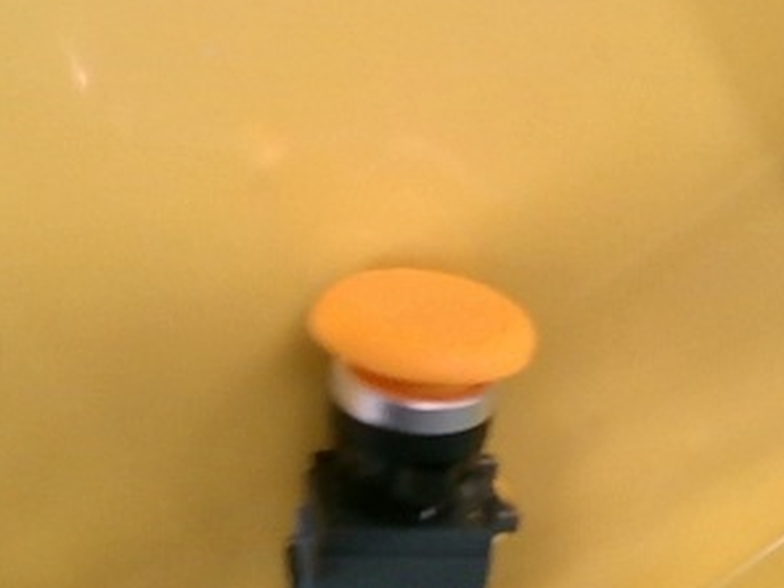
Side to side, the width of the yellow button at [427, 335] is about 0.04 meters.
